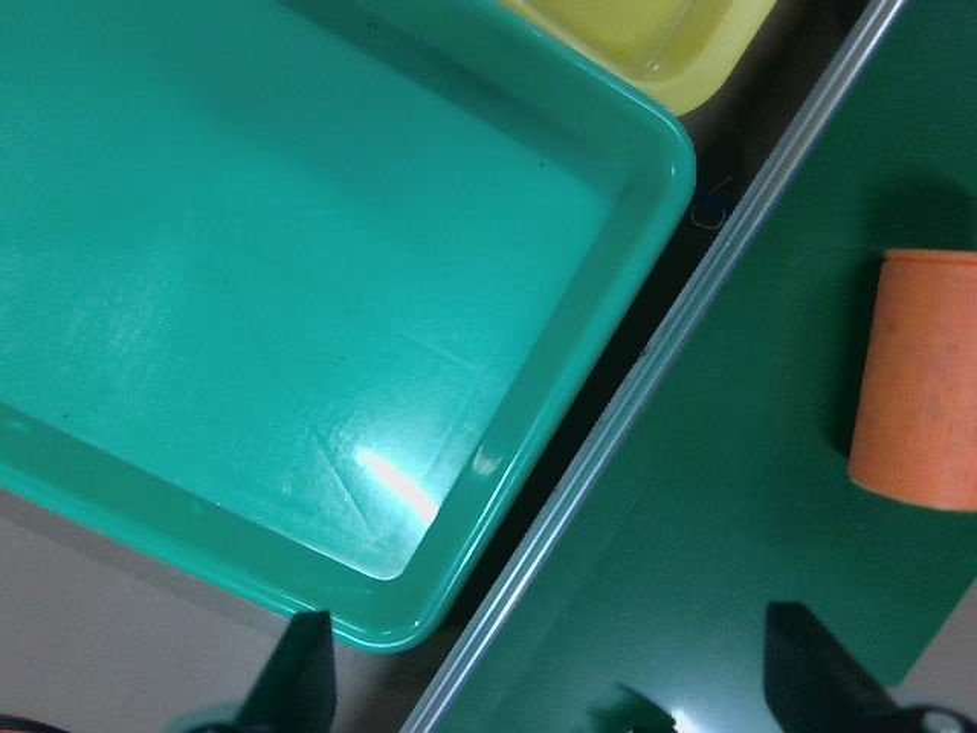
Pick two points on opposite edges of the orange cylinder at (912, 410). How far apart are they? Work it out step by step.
Physical size ≈ 8.2 cm
Edge pixels: (912, 251), (912, 503)
Apparent size = 503 − 251 = 252 px
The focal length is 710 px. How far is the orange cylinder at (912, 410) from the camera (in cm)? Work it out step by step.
Depth = focal length × physical size / apparent size = 710 × 8.2 / 252 = 23.1 cm
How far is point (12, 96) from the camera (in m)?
0.267
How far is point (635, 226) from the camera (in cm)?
27.8
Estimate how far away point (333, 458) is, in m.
0.305
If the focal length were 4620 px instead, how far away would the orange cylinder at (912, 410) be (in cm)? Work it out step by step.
Depth = focal length × physical size / apparent size = 4620 × 8.2 / 252 = 150.3 cm
